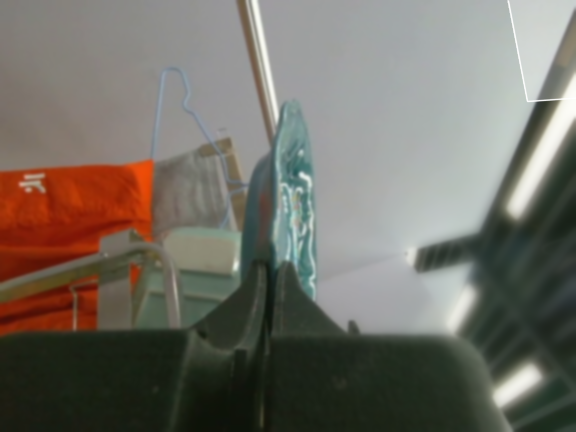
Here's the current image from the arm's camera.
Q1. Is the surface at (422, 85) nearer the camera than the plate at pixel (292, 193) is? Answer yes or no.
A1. no

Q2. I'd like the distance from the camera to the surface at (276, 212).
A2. 143 mm

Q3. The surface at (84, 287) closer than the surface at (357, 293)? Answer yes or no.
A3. yes

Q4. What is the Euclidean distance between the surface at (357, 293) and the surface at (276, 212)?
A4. 1080 mm

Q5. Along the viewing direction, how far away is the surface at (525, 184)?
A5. 2200 mm

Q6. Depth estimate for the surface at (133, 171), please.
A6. 521 mm

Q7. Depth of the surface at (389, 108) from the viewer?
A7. 759 mm

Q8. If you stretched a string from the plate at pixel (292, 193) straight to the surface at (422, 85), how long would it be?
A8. 686 mm

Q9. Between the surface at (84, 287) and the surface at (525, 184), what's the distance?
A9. 2485 mm

